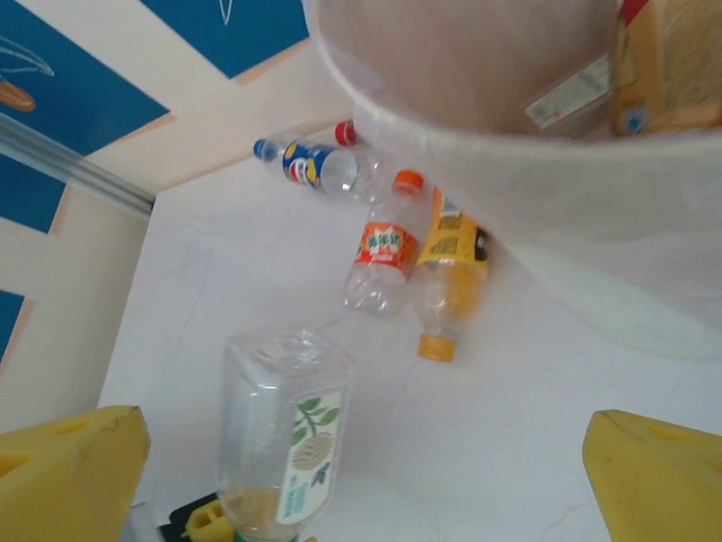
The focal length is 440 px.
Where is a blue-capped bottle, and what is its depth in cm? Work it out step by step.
Location: (344, 172)
Endpoints: (317, 190), (326, 145)
Apparent size = √((326 - 317)² + (190 - 145)²) = 46 px
Real size ≈ 5.4 cm
Depth = focal length · real size / apparent size = 440 · 5.4 / 46 = 51.7 cm
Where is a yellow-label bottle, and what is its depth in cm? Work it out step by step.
Location: (452, 265)
Endpoints: (415, 269), (482, 286)
Apparent size = √((482 - 415)² + (286 - 269)²) = 69 px
Real size ≈ 6.0 cm
Depth = focal length · real size / apparent size = 440 · 6.0 / 69 = 38.3 cm
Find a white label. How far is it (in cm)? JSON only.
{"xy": [588, 85], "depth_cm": 28.4}
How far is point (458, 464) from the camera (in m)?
0.369
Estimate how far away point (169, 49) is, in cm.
52.3
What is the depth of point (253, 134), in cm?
66.0
